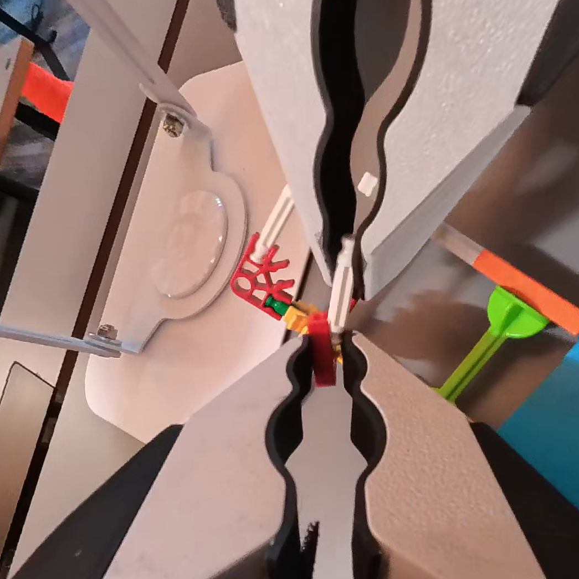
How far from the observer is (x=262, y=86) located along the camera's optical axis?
109mm

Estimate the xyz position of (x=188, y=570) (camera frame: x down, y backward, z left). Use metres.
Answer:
(0.042, -0.060, 0.015)

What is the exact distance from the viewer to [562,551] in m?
0.06

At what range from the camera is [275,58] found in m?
0.10

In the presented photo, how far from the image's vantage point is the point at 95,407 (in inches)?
11.43

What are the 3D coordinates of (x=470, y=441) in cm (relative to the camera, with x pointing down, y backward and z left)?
(3.1, -8.2, -3.6)

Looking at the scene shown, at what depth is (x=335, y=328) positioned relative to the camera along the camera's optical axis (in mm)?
132

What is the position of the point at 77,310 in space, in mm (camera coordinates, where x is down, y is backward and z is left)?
(21, -356, 158)

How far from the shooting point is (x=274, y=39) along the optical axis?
10.2 cm

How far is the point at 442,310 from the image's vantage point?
0.529 feet

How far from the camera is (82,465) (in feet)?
0.94

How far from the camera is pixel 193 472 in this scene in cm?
7.9
